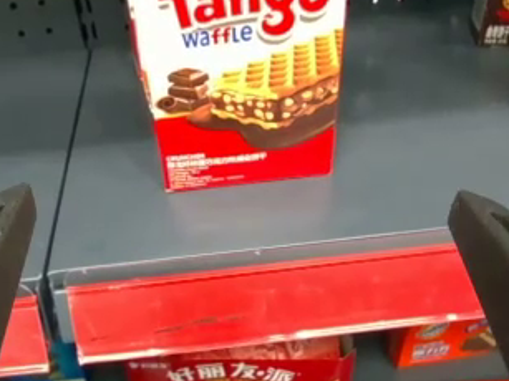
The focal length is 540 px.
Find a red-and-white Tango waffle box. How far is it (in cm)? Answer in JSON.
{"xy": [236, 57], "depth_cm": 26.8}
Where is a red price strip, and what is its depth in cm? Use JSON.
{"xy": [345, 295], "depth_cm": 26.8}
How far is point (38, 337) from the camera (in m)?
0.265
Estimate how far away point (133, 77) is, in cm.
43.4
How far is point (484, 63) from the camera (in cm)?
40.2
